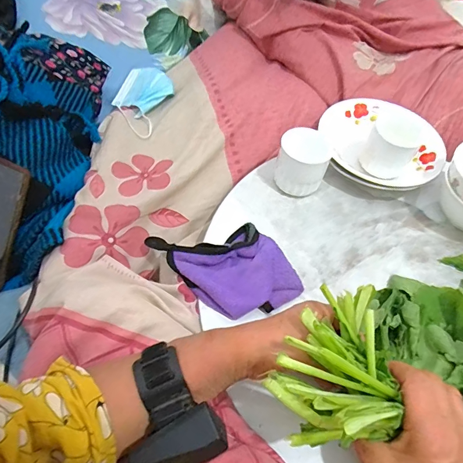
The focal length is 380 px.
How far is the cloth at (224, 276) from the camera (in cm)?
43.2
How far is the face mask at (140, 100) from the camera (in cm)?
57.6
